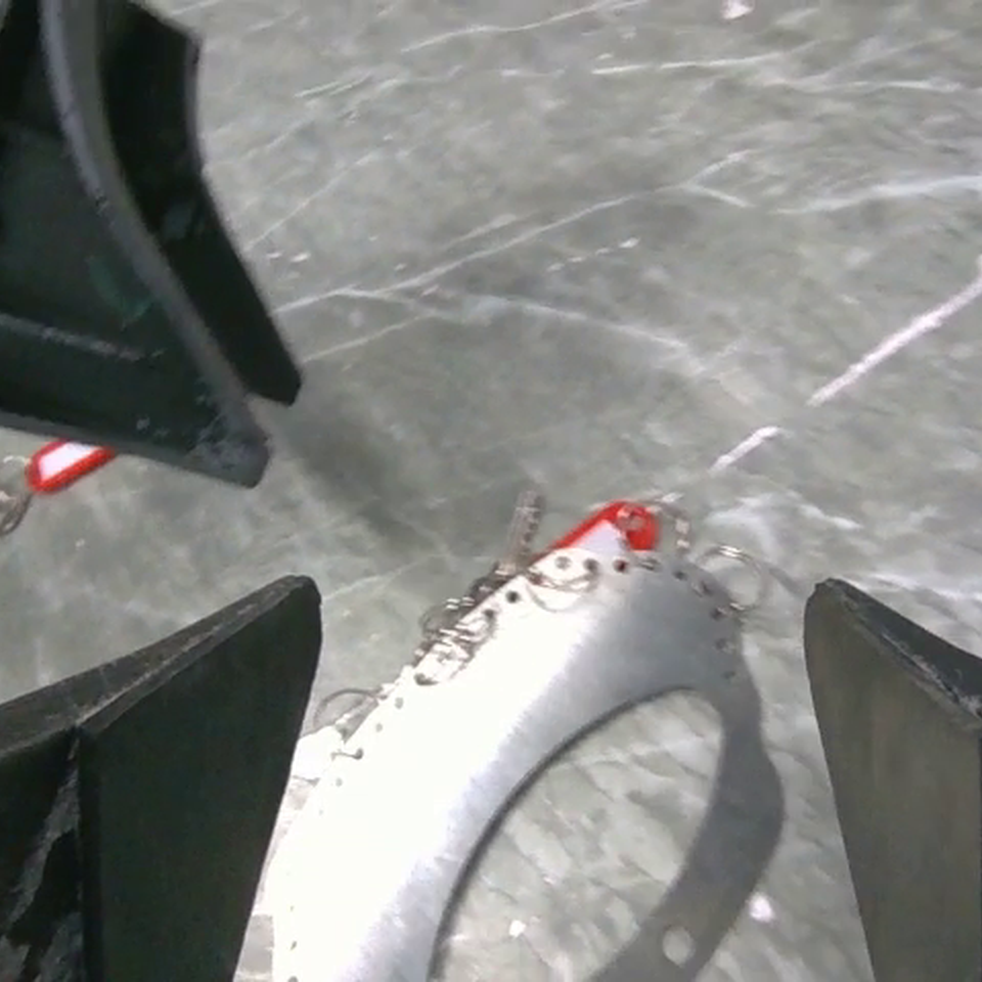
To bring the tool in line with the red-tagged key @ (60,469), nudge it left.
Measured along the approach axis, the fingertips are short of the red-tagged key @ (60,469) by 0.150 meters.
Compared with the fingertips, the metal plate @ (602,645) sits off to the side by 0.007 meters to the right.
